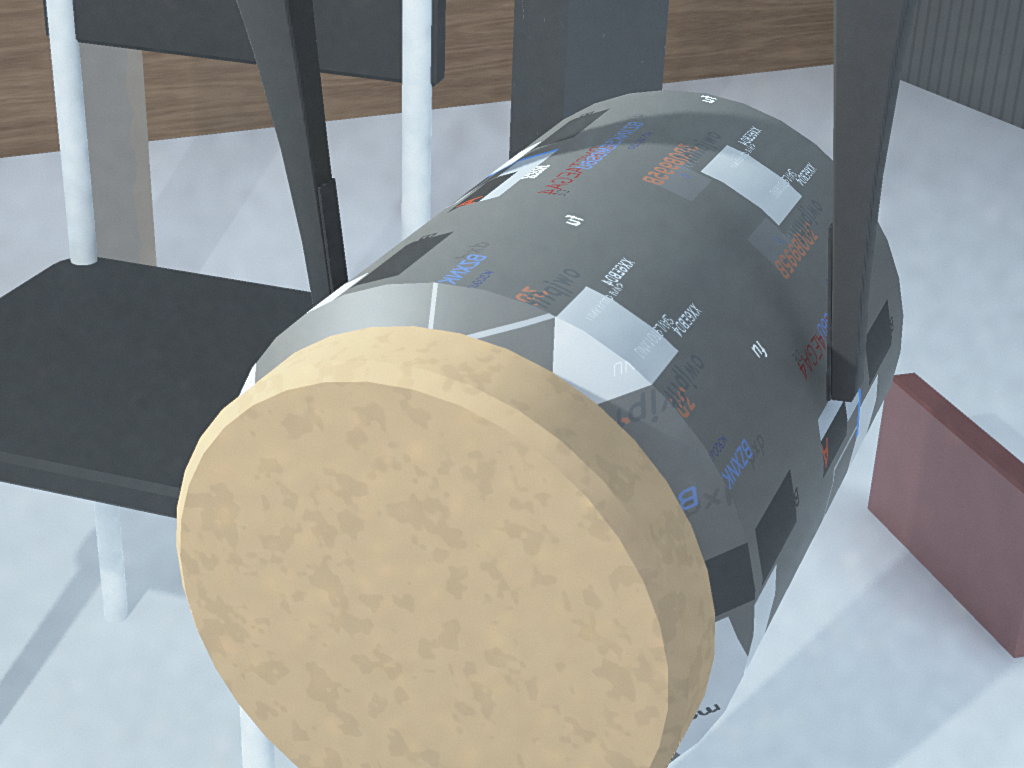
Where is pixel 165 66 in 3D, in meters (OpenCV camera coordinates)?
(-0.756, -0.693, 3.493)

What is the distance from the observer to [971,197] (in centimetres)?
339.9

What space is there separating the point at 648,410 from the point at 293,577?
0.055 metres

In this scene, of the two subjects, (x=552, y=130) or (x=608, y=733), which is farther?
(x=552, y=130)

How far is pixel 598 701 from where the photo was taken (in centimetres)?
20.7

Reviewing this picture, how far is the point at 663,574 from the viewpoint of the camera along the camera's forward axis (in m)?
0.196

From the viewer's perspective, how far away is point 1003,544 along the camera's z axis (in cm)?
189.9

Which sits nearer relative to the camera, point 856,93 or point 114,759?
point 856,93

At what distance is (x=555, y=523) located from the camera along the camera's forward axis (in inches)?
7.77

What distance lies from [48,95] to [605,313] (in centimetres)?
339.6

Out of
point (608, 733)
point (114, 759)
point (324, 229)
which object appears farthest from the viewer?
point (114, 759)

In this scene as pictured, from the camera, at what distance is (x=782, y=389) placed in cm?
23.1

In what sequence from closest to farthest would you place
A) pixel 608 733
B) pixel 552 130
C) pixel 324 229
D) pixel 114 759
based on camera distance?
pixel 608 733, pixel 324 229, pixel 552 130, pixel 114 759

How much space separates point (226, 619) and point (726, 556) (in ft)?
0.237

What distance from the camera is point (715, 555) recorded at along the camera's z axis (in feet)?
0.688

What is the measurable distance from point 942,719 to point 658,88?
3.378 ft

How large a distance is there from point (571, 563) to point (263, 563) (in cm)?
4.7

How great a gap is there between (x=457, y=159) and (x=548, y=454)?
11.001 feet

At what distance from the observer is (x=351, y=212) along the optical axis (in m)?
3.188

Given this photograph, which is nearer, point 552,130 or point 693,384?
point 693,384

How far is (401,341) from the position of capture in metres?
0.206

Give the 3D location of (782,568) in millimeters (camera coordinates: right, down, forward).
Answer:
(38, 26, 228)

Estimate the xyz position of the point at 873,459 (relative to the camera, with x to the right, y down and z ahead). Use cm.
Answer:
(52.9, 11.0, 234.2)
